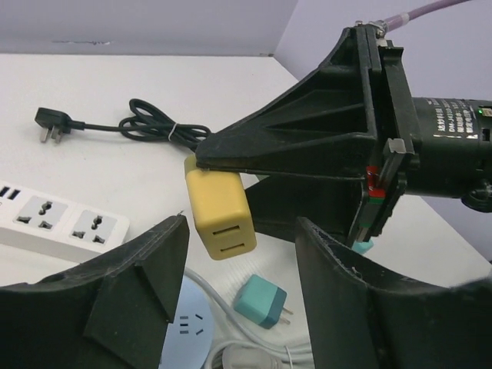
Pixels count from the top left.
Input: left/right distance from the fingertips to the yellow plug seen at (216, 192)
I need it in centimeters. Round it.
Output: left 1 cm
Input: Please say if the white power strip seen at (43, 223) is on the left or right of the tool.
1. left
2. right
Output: 1
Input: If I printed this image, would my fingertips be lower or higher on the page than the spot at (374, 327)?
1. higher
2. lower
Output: 1
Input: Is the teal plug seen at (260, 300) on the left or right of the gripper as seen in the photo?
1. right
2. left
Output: 1
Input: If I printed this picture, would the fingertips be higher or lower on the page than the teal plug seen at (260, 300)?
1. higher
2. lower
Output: 1
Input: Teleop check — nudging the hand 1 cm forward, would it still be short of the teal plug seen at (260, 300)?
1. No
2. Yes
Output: 2
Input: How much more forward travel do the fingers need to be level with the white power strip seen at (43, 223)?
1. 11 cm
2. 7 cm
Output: 2
